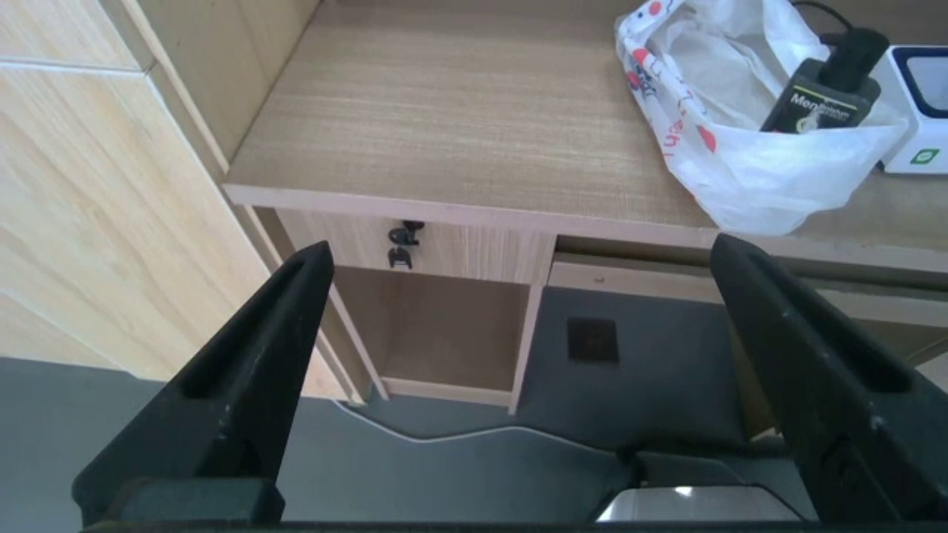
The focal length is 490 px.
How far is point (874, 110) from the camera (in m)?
0.401
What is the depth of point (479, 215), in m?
0.433
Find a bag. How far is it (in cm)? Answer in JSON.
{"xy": [713, 52], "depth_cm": 53.9}
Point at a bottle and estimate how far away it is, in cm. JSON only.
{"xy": [831, 94], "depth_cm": 37.3}
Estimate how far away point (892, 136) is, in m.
0.380
